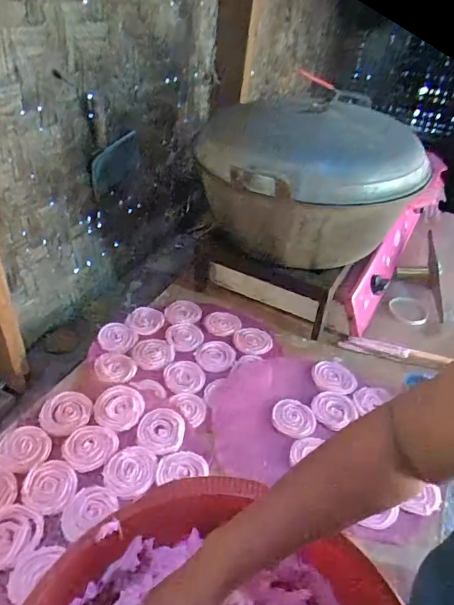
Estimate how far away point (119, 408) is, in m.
0.729
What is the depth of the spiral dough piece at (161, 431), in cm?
70.6
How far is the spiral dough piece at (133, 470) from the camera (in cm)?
64.8
